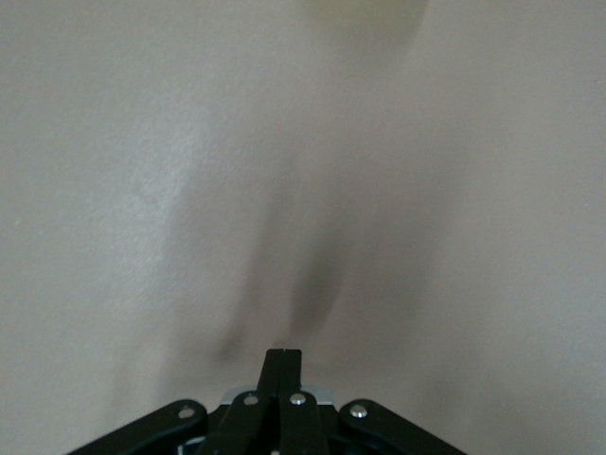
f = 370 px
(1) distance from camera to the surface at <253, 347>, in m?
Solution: The surface at <253, 347> is at a depth of 0.166 m.
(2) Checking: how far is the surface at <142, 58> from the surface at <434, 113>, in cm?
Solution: The real-world distance between the surface at <142, 58> and the surface at <434, 113> is approximately 13.3 cm.
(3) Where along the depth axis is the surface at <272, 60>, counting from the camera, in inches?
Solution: From where the picture was taken, the surface at <272, 60> is about 6.4 in away.
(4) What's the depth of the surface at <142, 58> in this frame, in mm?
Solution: The range from the camera to the surface at <142, 58> is 154 mm.
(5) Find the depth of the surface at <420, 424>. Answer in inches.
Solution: In this image, the depth of the surface at <420, 424> is roughly 7.1 in.
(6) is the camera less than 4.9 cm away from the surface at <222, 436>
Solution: No
